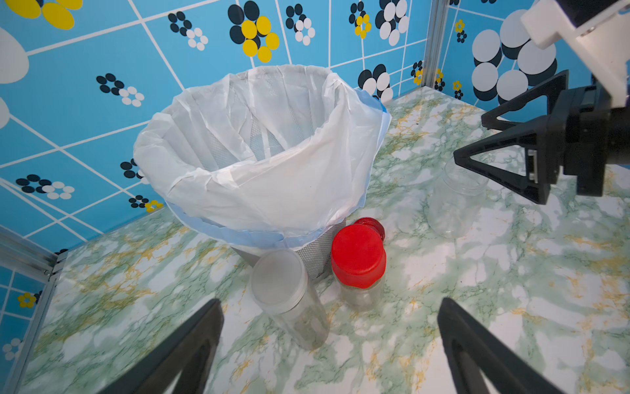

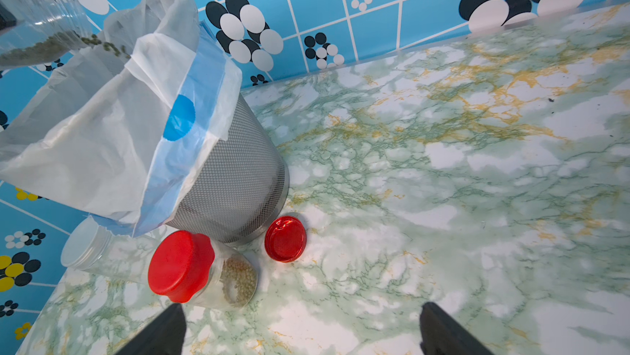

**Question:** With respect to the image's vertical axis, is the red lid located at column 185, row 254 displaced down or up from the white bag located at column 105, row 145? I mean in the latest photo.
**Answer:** down

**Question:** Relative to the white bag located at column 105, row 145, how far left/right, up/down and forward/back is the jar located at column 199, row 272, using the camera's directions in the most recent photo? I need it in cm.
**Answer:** right by 4.6, then down by 12.0, then forward by 7.2

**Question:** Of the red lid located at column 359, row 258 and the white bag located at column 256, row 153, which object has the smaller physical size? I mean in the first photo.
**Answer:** red lid

